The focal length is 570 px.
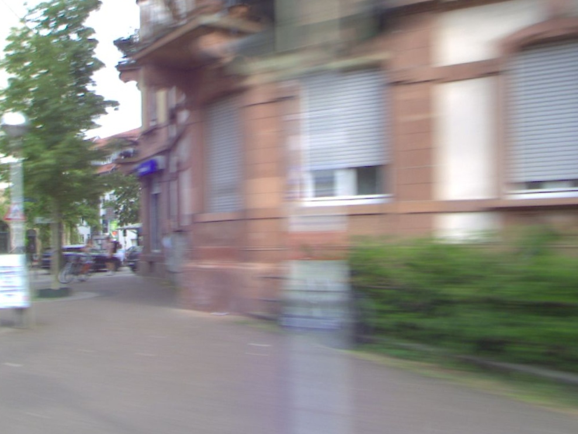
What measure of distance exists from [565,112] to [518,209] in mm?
1395

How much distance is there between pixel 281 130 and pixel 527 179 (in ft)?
11.9

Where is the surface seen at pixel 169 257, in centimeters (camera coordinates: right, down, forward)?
(-373, 119, 1746)

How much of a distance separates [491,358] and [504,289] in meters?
0.66

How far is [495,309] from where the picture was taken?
5.83m

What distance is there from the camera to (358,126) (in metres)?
9.23

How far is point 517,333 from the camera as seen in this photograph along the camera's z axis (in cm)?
546

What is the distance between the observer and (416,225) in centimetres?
868

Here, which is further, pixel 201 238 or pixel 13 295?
pixel 201 238

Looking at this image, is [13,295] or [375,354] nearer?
[375,354]

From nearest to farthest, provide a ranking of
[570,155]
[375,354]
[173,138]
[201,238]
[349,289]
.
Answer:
[375,354] → [349,289] → [570,155] → [201,238] → [173,138]

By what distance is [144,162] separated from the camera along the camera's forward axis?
21043mm

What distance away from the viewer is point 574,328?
5051mm

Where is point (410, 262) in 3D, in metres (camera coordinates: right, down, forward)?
(1.41, 0.52, 7.01)

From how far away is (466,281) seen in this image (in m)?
6.26

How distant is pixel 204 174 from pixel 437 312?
18.8 ft

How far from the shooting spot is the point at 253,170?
9617 mm

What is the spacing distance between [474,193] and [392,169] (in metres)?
1.17

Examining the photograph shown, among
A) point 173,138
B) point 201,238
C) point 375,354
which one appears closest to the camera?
point 375,354

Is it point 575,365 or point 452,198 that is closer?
point 575,365

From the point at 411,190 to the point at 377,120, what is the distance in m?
1.19

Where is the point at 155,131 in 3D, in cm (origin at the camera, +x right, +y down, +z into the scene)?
(-506, -310, 2137)

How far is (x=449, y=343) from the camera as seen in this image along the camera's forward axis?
6.19 m
